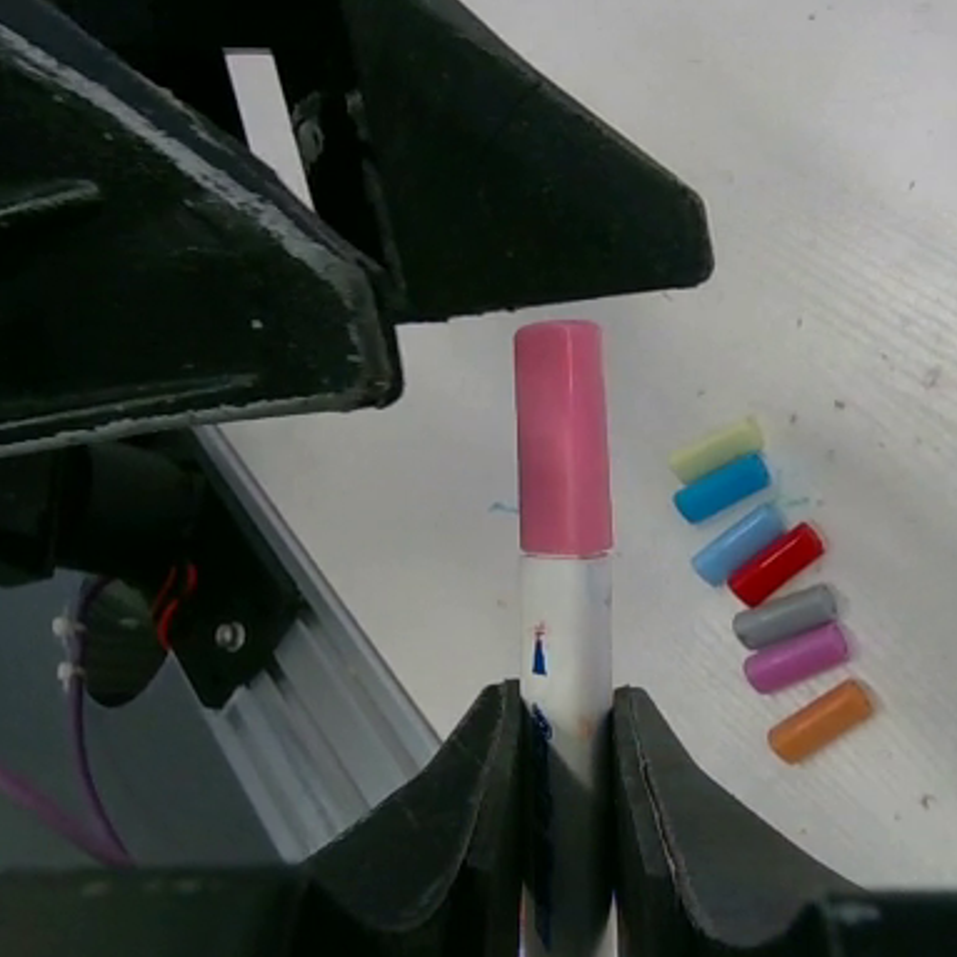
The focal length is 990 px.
Is the breadth of the pink cap seen at (565, 485) smaller than 3 centimeters? Format: JSON -> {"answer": true}
Tell me how long the pink cap seen at (565, 485) is, end to end. In centimetres, please. Format: JSON -> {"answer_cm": 3.0}
nearer the camera? the pink cap seen at (565, 485) or the orange cap seen at (843, 705)
Format: JSON -> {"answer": "pink cap"}
